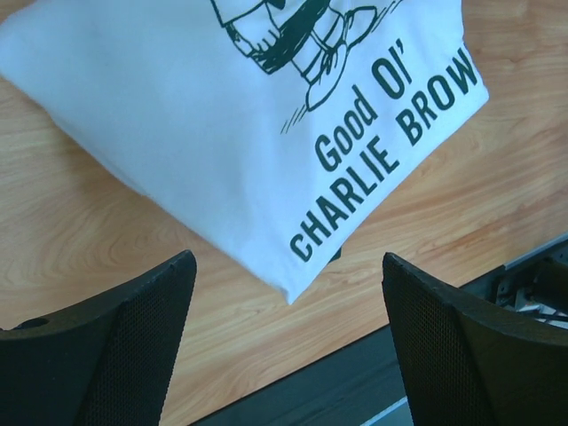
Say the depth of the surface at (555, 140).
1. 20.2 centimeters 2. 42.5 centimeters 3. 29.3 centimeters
2
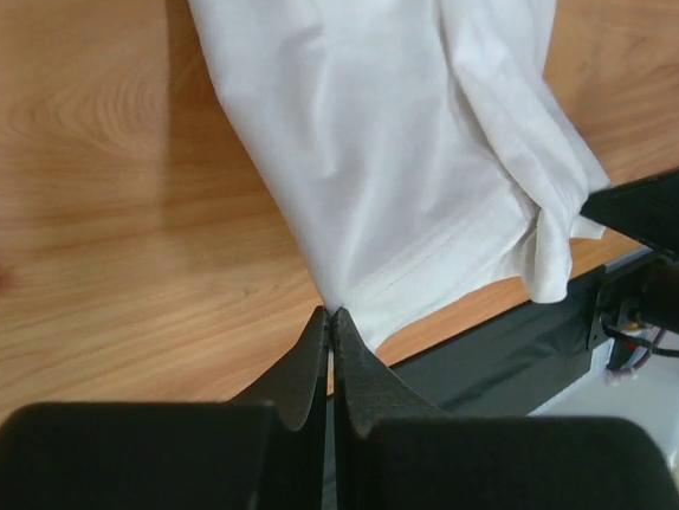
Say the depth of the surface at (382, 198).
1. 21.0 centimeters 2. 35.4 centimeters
1
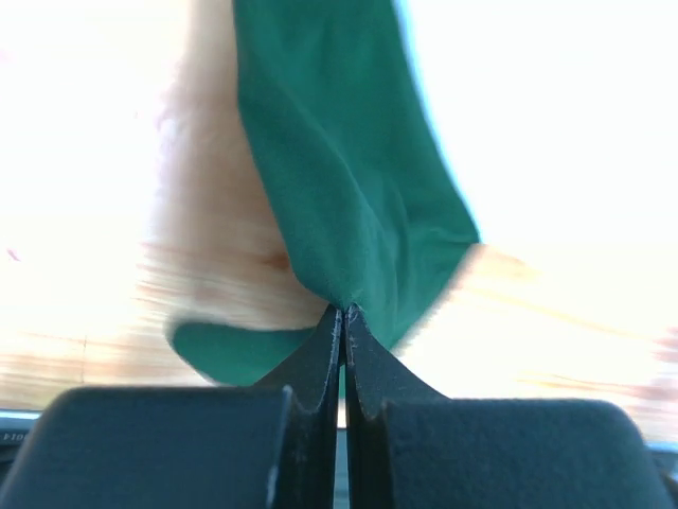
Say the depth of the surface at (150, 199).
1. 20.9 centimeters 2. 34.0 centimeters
1
